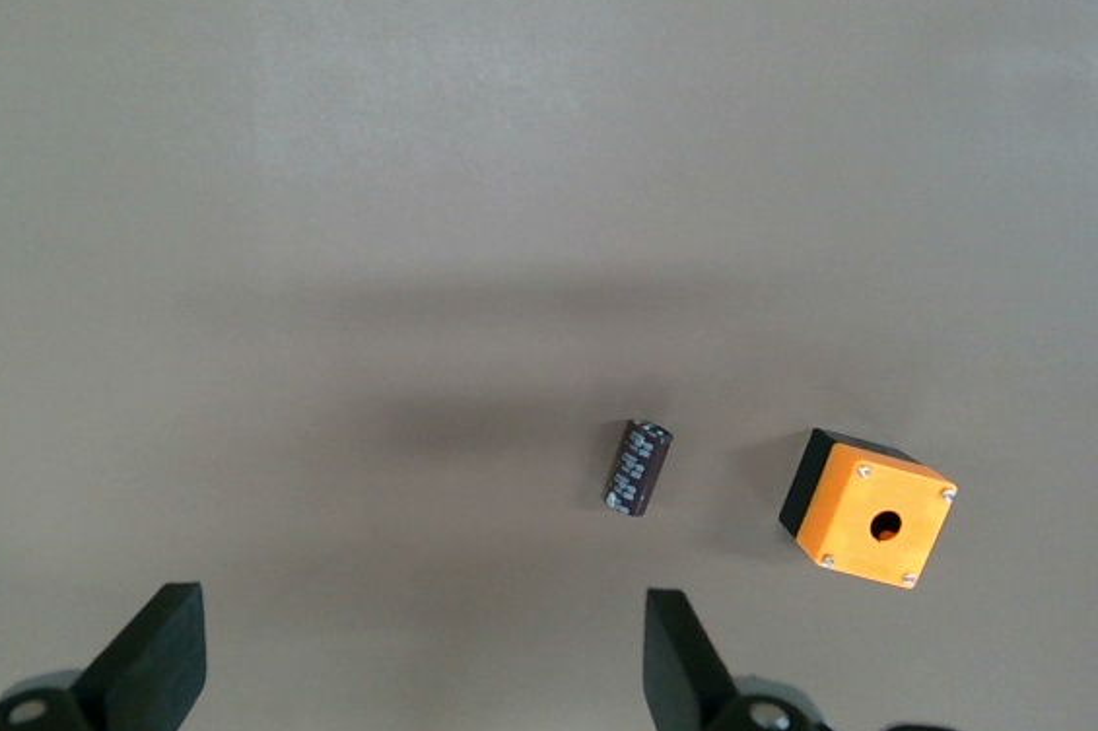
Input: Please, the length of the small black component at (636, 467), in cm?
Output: Around 6.8 centimeters long.
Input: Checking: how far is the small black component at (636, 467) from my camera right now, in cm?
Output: Its depth is about 52.1 centimeters.
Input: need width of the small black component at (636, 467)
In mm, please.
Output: About 32 millimeters, judging by the image.
